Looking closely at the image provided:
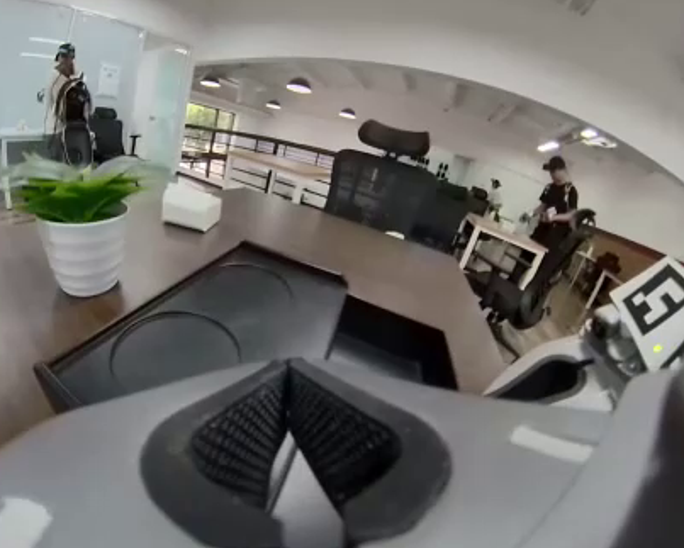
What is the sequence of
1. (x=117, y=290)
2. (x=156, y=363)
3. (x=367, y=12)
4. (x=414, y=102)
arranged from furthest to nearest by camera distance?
(x=414, y=102)
(x=367, y=12)
(x=117, y=290)
(x=156, y=363)

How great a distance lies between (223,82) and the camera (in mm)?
3564

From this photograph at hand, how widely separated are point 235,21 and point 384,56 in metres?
2.407

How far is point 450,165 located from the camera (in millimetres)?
3961

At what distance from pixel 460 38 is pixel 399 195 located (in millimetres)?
2340

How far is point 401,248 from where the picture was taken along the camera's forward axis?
75.3 cm

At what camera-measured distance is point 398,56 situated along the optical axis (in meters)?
2.188

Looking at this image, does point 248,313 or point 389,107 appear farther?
point 389,107

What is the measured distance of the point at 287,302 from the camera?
22.8cm

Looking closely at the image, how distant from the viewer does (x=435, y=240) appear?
2.358m

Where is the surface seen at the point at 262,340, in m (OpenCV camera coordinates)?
(-0.056, 0.049, 0.178)

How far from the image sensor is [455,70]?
2.097 metres

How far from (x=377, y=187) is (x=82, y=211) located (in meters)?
1.165

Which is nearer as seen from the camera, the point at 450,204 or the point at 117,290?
the point at 117,290

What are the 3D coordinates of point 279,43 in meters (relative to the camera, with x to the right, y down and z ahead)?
(-0.649, -2.960, 2.437)

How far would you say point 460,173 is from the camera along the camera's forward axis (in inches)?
156.00

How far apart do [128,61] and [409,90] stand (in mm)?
4287

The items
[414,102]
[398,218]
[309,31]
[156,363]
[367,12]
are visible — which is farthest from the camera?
[414,102]

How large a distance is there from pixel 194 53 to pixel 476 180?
199.94 inches

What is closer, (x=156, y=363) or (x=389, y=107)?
(x=156, y=363)

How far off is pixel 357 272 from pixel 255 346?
0.351 meters

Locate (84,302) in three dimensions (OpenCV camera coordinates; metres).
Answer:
(-0.274, 0.043, 0.191)

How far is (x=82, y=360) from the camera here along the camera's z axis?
0.316ft
